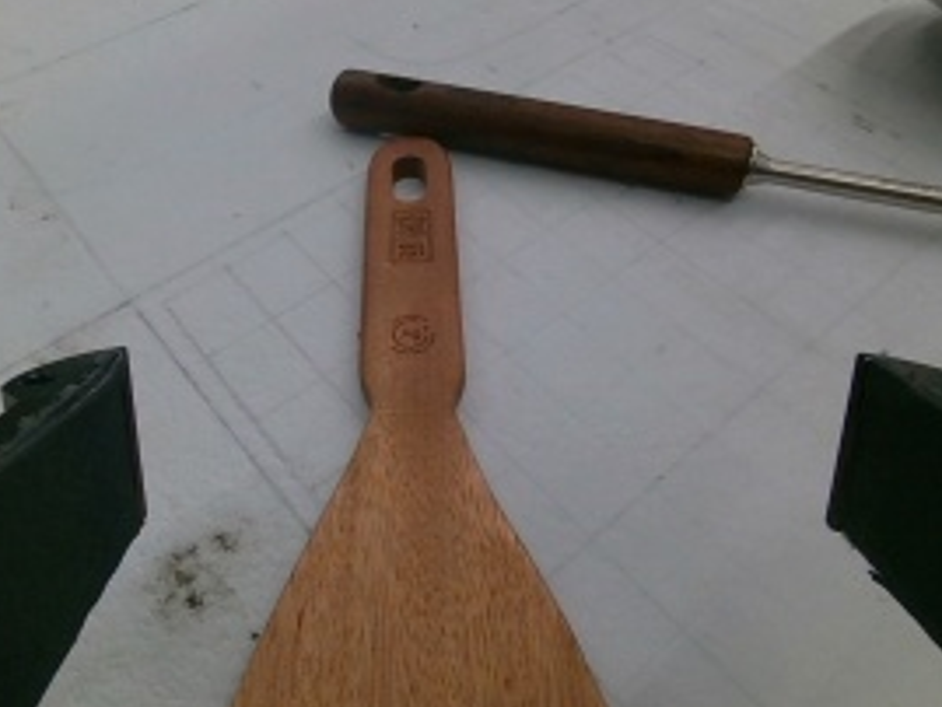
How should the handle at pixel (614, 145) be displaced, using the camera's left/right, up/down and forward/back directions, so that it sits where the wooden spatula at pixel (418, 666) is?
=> Left: 5.8 centimeters, down: 11.6 centimeters, back: 8.3 centimeters.
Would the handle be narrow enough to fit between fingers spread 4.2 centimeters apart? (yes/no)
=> Yes.
